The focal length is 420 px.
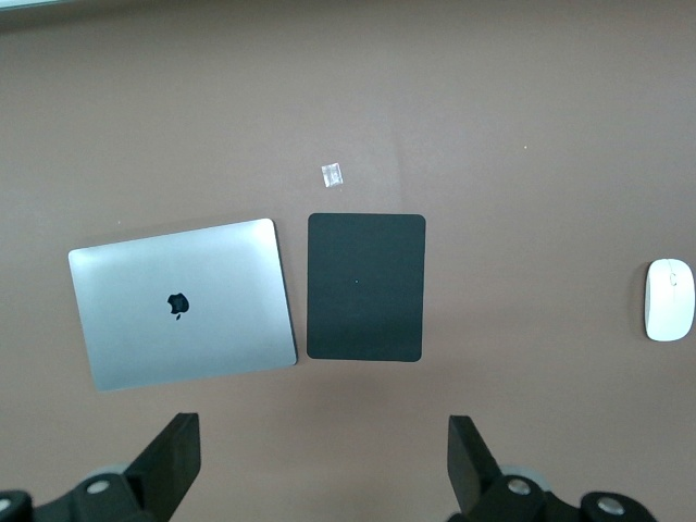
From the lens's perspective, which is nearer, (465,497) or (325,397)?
(465,497)

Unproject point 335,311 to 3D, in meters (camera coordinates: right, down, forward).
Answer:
(-0.022, 0.065, 0.597)

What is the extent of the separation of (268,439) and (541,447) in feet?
1.30

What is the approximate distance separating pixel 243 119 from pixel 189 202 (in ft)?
0.46

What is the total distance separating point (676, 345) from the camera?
0.58 metres

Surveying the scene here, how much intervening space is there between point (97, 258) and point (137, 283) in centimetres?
6.8

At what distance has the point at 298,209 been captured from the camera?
1.928 feet

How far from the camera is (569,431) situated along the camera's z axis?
596mm

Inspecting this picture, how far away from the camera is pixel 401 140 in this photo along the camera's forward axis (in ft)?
1.88

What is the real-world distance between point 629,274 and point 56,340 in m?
0.83

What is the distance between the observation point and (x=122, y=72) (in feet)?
1.91

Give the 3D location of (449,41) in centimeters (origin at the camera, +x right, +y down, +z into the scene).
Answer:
(13.1, -29.9, 55.8)

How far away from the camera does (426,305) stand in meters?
0.59

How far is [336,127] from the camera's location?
0.58m

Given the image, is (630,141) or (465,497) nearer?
(465,497)

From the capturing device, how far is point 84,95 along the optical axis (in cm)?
58.8

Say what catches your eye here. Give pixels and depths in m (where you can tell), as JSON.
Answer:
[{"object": "tiny clear scrap", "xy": [333, 175]}, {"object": "mouse", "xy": [669, 299], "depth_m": 0.556}]
